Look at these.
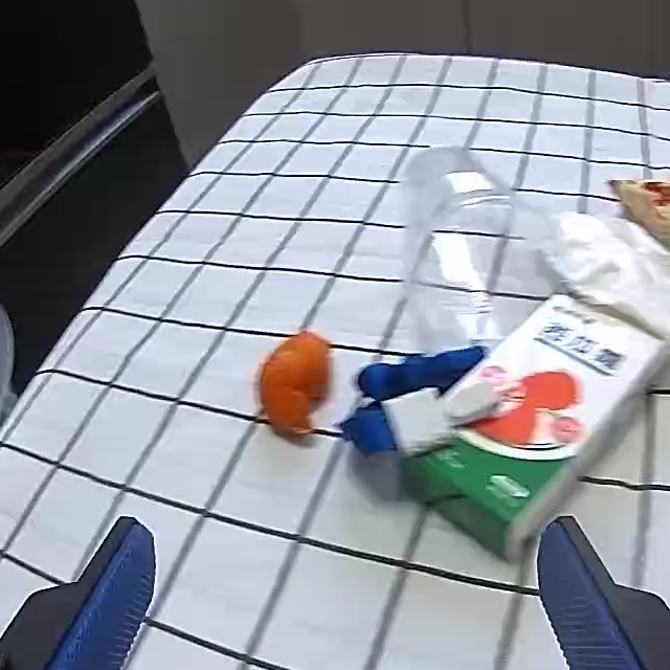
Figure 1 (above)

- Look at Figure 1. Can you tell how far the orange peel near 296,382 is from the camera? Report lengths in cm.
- around 25.3 centimetres
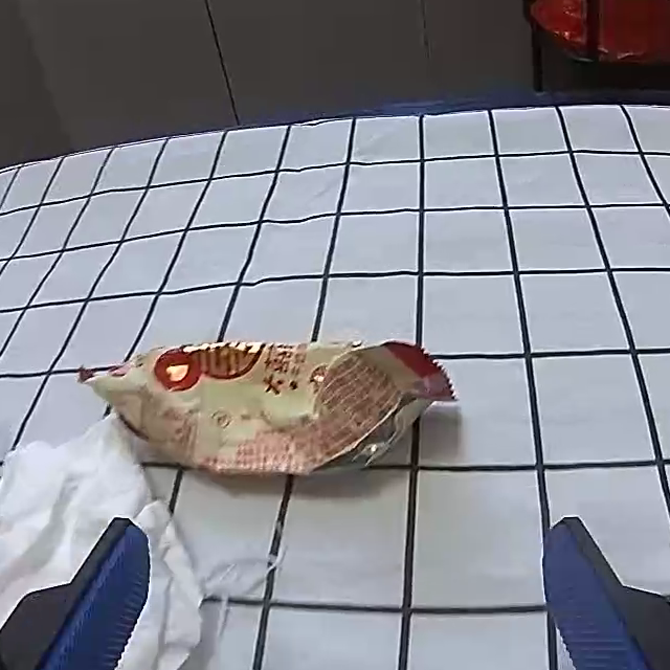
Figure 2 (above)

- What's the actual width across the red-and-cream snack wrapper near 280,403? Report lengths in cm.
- around 4.4 centimetres
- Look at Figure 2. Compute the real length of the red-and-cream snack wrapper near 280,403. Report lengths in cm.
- around 10.2 centimetres
